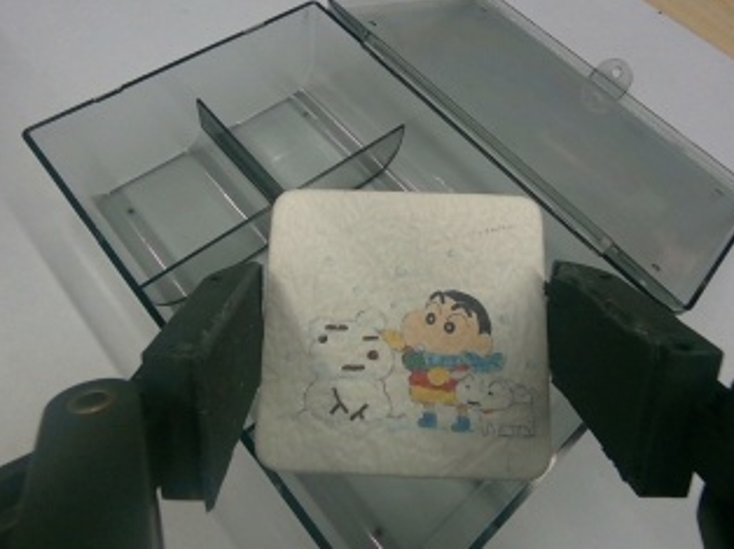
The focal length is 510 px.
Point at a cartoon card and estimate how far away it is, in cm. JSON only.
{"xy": [405, 388], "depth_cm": 9.2}
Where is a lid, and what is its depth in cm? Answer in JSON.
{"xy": [655, 204], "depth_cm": 23.2}
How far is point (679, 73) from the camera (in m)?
0.28
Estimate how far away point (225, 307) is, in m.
0.08
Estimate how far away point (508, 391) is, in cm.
9.1
